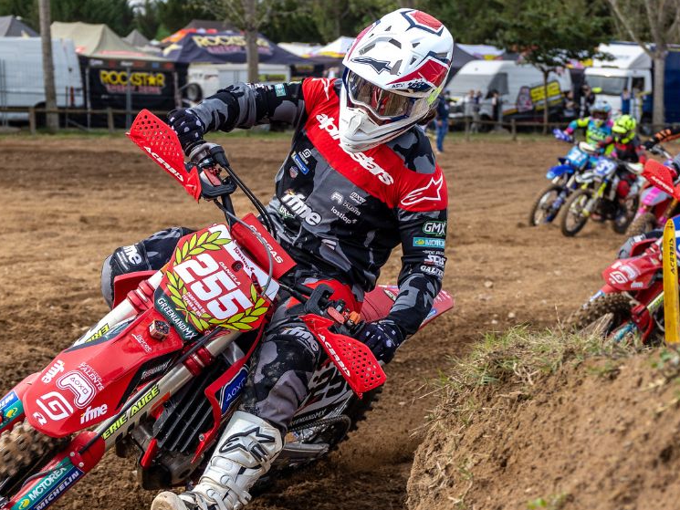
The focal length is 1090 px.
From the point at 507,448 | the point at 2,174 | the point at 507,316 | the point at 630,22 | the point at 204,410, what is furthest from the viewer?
the point at 630,22

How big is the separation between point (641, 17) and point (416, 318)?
5031 centimetres

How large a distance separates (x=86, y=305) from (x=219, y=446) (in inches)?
179

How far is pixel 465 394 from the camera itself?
405 cm

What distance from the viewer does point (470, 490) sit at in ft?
11.5

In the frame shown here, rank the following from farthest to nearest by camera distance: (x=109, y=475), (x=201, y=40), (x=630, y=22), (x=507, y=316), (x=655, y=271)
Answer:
(x=630, y=22) → (x=201, y=40) → (x=507, y=316) → (x=655, y=271) → (x=109, y=475)

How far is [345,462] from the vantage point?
18.0 ft

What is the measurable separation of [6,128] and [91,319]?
2142 centimetres

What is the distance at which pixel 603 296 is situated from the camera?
6.78 metres

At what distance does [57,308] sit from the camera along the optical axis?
318 inches

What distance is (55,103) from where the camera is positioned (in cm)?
2858

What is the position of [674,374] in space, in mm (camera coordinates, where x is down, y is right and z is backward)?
(327, 914, -2937)

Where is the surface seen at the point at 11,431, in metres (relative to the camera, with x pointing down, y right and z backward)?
(0.61, -1.13, -3.74)

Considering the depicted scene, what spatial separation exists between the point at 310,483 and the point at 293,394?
4.23 feet

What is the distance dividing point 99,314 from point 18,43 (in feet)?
76.4

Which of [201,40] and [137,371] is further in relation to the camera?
[201,40]

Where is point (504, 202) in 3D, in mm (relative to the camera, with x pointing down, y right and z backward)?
(-850, 2645, -17474)

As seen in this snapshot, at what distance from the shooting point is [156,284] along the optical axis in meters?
3.96

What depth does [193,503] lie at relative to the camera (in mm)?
3663

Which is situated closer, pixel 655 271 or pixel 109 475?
pixel 109 475

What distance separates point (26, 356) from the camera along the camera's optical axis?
22.4 ft

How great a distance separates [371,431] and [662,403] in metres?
3.19

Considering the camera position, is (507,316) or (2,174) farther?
(2,174)
